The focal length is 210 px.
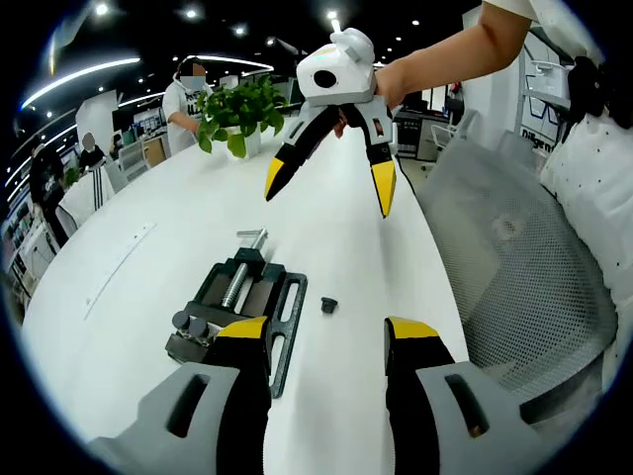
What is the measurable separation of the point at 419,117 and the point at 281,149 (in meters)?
2.856

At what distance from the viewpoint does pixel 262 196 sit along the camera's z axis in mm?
448

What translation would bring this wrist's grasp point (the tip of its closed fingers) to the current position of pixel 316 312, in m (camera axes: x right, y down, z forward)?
(-0.012, 0.033, 0.107)

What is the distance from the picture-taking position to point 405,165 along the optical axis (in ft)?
8.135

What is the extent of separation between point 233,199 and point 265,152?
367 millimetres

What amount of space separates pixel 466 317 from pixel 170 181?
88.1cm

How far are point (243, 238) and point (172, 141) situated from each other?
143.4cm

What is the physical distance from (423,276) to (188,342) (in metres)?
0.285

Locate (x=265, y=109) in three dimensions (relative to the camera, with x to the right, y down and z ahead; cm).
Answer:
(-18.8, -39.4, 58.3)

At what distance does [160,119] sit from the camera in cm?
360.3

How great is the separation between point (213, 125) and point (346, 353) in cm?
70.4

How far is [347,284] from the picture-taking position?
9.97 inches

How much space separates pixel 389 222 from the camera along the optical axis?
359 mm

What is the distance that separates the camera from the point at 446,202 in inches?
12.87

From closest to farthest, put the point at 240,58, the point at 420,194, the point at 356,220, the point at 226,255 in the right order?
1. the point at 226,255
2. the point at 356,220
3. the point at 420,194
4. the point at 240,58

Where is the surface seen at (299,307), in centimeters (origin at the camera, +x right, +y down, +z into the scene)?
(-2.7, 8.6, 22.1)

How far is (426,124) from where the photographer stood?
2.317 m

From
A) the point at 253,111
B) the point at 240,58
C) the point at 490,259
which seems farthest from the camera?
the point at 240,58

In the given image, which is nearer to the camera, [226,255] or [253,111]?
[226,255]

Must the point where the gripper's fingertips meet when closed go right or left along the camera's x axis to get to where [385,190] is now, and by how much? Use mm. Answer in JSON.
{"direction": "right", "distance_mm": 52}

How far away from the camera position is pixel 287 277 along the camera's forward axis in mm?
249

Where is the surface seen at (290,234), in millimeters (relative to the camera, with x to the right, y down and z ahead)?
(-54, 6, 338)

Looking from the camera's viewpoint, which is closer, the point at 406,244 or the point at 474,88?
the point at 406,244

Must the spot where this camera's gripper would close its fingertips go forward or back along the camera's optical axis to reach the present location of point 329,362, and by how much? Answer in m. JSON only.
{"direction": "forward", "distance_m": 0.058}

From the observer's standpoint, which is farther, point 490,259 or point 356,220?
point 356,220

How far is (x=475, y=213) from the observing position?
259 mm

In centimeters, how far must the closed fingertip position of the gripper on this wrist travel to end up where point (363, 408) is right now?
10.5
